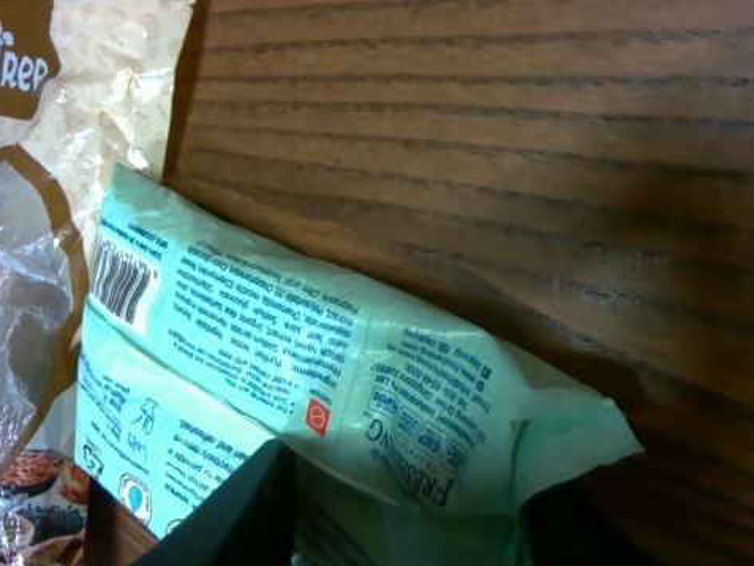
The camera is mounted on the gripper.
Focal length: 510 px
Relative to where the gripper currently aims, the white barcode label at (127, 279) lies 0.070 m to the left and 0.020 m up.
To center the green packet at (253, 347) on the tool axis, the gripper moves 0.033 m to the left and 0.016 m up.
For the TCP to aim directly at the printed snack bag at (46, 86), the required in-plane correction is 0.104 m to the left and 0.062 m up.
The distance from the camera to the printed snack bag at (46, 86) is 0.142 m.
The approach depth from the fingertips to the white barcode label at (127, 279) is about 0.041 m.
